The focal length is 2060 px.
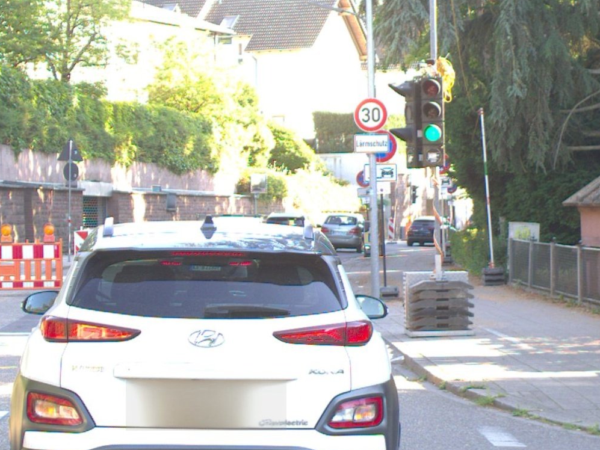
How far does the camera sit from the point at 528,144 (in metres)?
40.7

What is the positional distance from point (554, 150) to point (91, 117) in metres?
39.4

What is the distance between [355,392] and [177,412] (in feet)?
2.50

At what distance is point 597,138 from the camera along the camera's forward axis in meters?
41.4

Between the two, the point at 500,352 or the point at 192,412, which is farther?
the point at 500,352

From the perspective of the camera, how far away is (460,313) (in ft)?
83.9

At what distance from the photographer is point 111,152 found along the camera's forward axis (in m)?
78.6

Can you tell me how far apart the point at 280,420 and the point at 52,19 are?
2604 inches

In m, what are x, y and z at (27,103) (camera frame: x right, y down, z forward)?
(-8.94, -3.96, 67.57)

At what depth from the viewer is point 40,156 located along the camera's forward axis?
224 ft

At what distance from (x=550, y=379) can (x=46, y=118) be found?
167 ft

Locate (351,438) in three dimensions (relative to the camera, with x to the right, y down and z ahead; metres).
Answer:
(0.22, 0.90, 8.74)

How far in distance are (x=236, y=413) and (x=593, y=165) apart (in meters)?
34.9

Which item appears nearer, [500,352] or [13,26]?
[500,352]

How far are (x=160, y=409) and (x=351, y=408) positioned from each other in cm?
81

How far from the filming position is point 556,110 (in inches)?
1545

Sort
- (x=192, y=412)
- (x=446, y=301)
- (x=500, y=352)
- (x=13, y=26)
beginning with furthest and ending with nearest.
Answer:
1. (x=13, y=26)
2. (x=446, y=301)
3. (x=500, y=352)
4. (x=192, y=412)

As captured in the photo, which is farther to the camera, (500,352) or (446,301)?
(446,301)

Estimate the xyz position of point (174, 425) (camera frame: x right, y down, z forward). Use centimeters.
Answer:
(-53, 83, 863)

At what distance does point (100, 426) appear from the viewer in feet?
28.5

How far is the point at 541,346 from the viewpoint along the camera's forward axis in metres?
23.3

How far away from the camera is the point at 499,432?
15806 mm

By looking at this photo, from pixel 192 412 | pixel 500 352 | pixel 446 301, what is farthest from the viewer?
pixel 446 301
